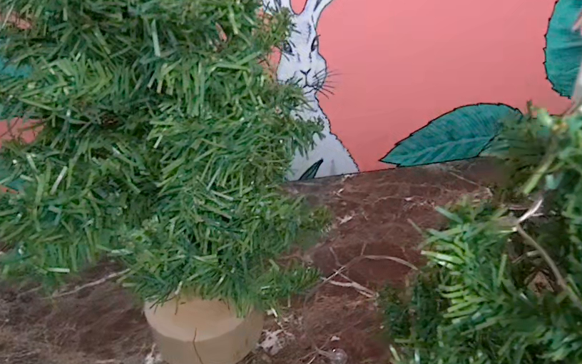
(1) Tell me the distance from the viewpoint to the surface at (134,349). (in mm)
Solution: 478 millimeters
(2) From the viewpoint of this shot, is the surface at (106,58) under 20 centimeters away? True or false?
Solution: false
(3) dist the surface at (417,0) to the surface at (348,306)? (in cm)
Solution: 36.3 centimeters
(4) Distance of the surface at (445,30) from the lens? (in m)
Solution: 0.635 meters
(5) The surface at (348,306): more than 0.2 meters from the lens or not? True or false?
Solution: true
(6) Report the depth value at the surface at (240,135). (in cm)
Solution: 30.4 centimeters
